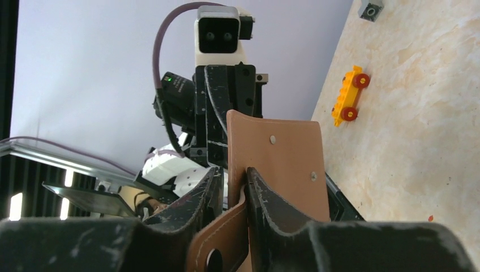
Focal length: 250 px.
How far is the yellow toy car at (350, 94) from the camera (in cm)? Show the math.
Physical size ≈ 11.0 cm
Edge pixels: (340, 123), (361, 67)
Size in pixels = √((361 − 340)² + (123 − 67)²) = 60 px
Depth = focal length × physical size / size in pixels = 250 × 11.0 / 60 = 45.8 cm
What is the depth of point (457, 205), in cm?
22.7
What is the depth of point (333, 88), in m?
0.617
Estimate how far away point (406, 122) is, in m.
0.323
